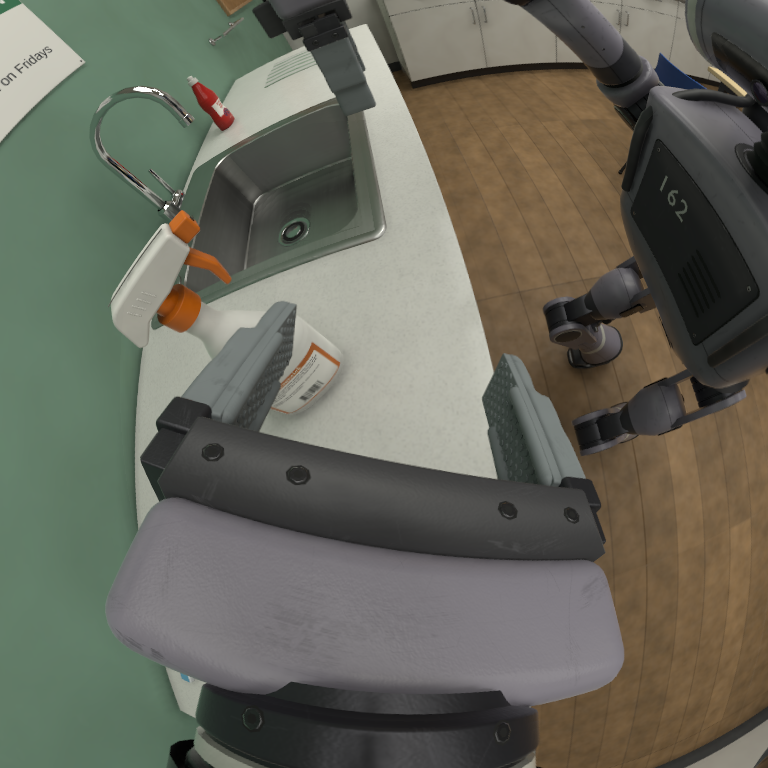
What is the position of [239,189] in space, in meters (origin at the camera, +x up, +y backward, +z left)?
(0.540, -0.766, 0.401)

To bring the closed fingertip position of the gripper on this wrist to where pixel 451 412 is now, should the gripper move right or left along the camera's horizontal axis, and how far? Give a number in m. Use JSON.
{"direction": "right", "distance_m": 0.067}

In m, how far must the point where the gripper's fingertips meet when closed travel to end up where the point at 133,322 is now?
0.183

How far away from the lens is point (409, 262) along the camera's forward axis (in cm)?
41.9

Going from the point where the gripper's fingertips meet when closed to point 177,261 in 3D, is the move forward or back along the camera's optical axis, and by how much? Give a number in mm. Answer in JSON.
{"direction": "forward", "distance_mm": 26}

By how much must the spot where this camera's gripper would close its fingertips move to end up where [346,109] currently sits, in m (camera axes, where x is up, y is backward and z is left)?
(0.217, -0.063, 0.037)

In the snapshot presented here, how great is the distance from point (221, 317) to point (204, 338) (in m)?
0.022

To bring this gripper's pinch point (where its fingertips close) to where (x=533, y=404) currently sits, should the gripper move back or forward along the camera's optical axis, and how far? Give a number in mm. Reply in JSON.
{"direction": "back", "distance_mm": 35}

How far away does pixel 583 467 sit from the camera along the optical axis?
1.059 metres

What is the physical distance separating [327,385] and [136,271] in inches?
10.04

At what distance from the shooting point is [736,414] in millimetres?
862

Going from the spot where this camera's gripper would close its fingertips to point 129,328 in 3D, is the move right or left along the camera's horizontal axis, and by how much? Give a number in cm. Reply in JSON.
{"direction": "left", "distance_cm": 18.2}

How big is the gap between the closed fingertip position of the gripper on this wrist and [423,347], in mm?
236

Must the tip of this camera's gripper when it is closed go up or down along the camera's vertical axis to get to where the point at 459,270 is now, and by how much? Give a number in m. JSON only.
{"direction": "up", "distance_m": 0.127}

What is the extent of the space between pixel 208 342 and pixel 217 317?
0.022 metres

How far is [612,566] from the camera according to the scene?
0.921 meters

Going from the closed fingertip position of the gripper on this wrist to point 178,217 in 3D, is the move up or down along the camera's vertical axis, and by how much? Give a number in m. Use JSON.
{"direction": "up", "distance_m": 0.092}

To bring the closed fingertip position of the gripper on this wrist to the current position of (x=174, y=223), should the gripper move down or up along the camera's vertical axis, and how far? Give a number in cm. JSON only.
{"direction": "up", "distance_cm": 8.8}

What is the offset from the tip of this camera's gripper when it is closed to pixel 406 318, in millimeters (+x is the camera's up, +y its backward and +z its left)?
(65, -247, -22)

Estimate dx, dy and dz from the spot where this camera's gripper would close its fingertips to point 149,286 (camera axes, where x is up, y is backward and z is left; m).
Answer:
(0.050, -0.023, 0.159)
